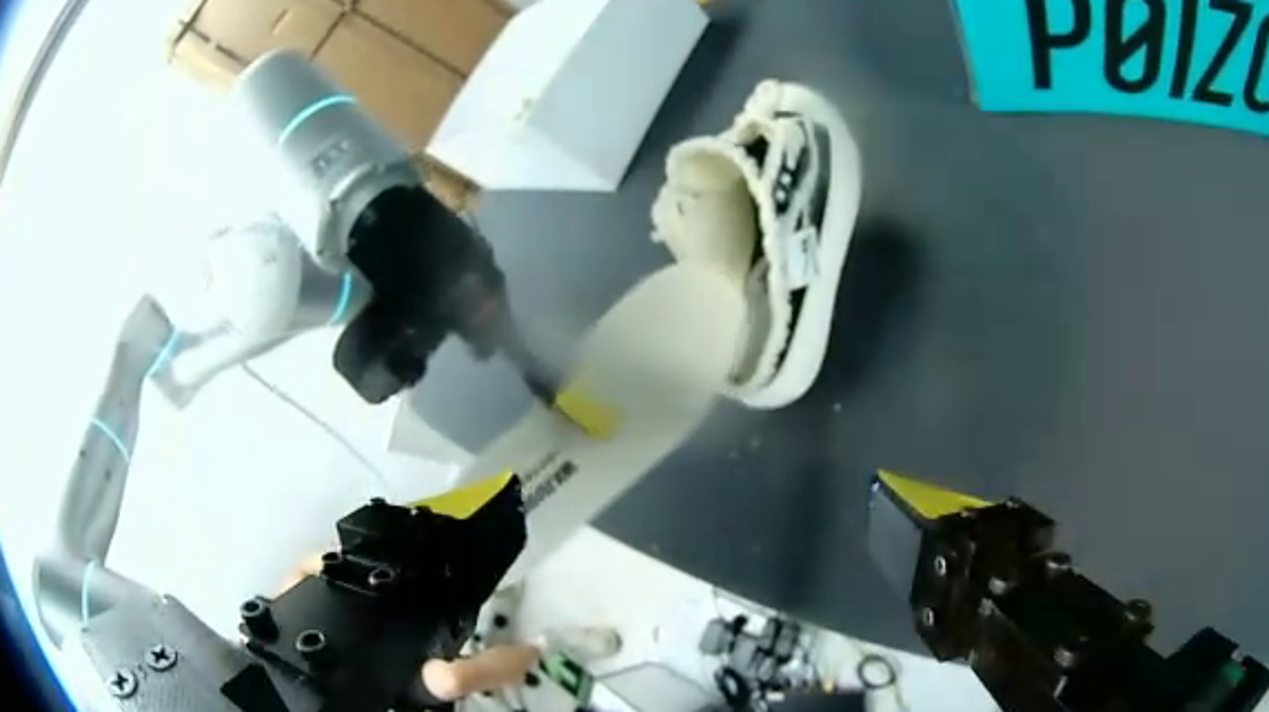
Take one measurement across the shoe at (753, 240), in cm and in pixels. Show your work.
True span ≈ 13.6 cm
Edges: (653, 218), (843, 261)
Span in pixels = sqrt((843 - 653)^2 + (261 - 218)^2) = 195 px
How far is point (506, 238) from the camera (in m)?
0.639
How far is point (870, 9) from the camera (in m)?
0.398
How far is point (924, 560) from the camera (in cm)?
7.6
